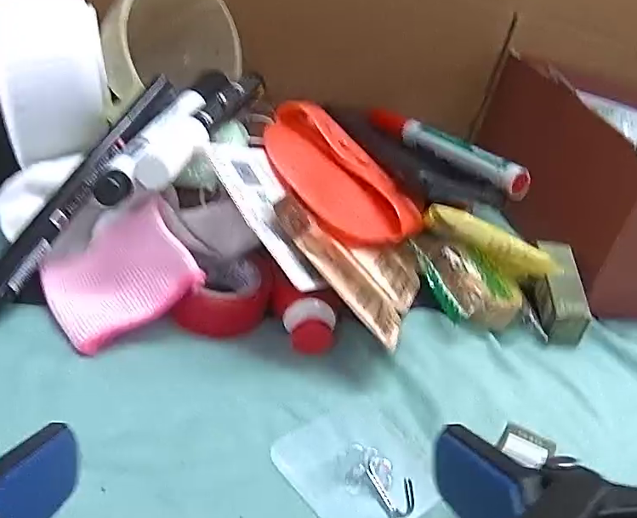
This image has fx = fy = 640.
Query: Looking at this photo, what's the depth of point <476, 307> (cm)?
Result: 30.1
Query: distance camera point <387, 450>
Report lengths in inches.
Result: 9.3
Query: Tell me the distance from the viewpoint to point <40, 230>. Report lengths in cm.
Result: 24.1
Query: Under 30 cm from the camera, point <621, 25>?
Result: No.
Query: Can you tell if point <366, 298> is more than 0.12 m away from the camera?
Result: Yes.
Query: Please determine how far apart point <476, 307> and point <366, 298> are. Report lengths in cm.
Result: 6.5
